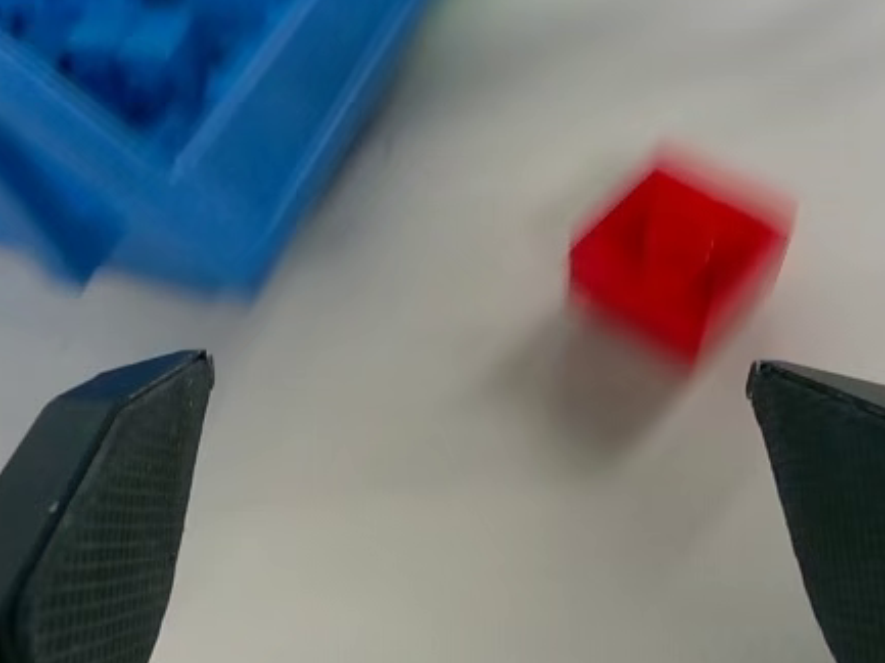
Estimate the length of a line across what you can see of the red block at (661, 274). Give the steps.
Actual span ≈ 4.0 cm
Endpoints: (614, 332), (735, 185)
Apparent span = √((735 - 614)² + (332 - 185)²) = 190 px
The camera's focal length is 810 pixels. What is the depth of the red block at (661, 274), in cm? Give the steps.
Distance from the camera = focal length · actual span / apparent span = 810 · 4.0 / 190 = 17.1 cm
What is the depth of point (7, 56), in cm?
14.8
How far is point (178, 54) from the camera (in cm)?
22.0
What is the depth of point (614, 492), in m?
0.17
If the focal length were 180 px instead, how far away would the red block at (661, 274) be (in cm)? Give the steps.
Distance from the camera = focal length · actual span / apparent span = 180 · 4.0 / 190 = 3.8 cm
